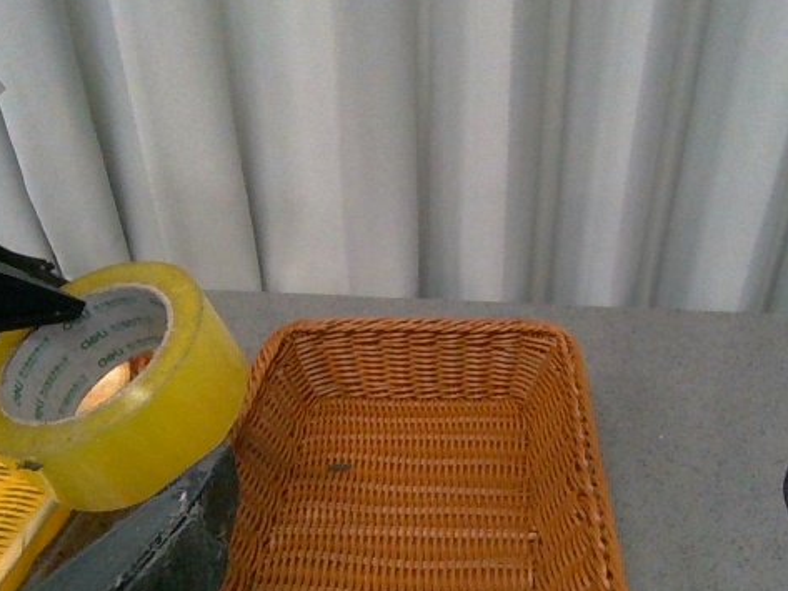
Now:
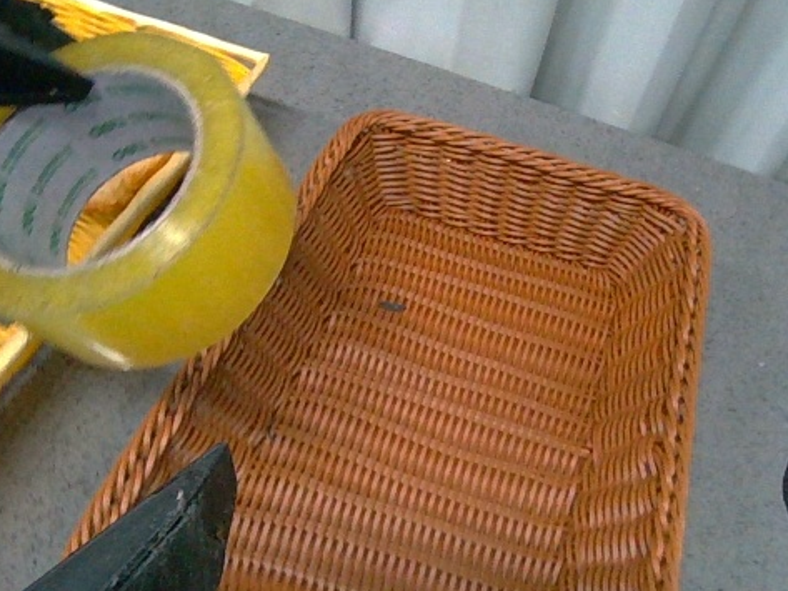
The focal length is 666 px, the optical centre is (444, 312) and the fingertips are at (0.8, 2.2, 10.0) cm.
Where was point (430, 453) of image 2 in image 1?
[399, 571]
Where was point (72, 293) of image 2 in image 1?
[88, 427]
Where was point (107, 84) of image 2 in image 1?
[95, 303]
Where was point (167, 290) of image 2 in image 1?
[157, 410]
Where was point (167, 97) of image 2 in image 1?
[140, 301]
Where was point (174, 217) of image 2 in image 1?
[158, 360]
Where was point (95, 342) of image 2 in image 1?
[101, 474]
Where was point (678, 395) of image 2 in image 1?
[585, 453]
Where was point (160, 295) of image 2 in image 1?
[152, 414]
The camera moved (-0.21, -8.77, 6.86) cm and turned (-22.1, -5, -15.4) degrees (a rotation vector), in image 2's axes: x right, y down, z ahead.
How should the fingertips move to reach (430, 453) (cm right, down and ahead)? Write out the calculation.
Match in image 1: (399, 571)
Lens distortion: small
Without the rotation = (399, 571) rotated by (22.1, 5, 15.4) degrees = (429, 292)
Shift in y = 292 - 453 = -161 px
Pixels from centre = 292 - 312 = -20 px
Depth = (focal length × move down - pixels from centre × move ahead) / shift = (666 × (-8.77) - (-20) × 6.86) / (-161) = (-5840.82 - (-137.2)) / (-161) = -5703.62 / (-161) = 35.4 cm
Right of the camera = (x - centre x) × depth / focal length = (430 - 444) × 35.4 / 666 = -0.7 cm
Down from the camera = (y - centre y) × depth / focal length = (453 - 312) × 35.4 / 666 = 7.5 cm
Offset = (right, down, depth) - fingertips = (-0.7, 7.5, 35.4) - (0.8, 2.2, 10.0) = (-1.5, 5.3, 25.4) cm
Between the fingers? no
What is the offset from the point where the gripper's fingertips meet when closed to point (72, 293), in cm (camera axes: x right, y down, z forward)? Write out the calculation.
Match in image 1: (88, 427)
Lens distortion: small
Without the rotation = (88, 427) rotated by (22.1, 5, 15.4) degrees = (166, 79)
Shift in y = 79 - 293 = -214 px
Pixels from centre = 79 - 312 = -233 px
Depth = (focal length × move down - pixels from centre × move ahead) / shift = (666 × (-8.77) - (-233) × 6.86) / (-214) = (-5840.82 - (-1598.38)) / (-214) = -4242.44 / (-214) = 19.8 cm
Right of the camera = (x - centre x) × depth / focal length = (72 - 444) × 19.8 / 666 = -11.1 cm
Down from the camera = (y - centre y) × depth / focal length = (293 - 312) × 19.8 / 666 = -0.6 cm
Offset = (right, down, depth) - fingertips = (-11.1, -0.6, 19.8) - (0.8, 2.2, 10.0) = (-11.9, -2.8, 9.8) cm
Between the fingers? no
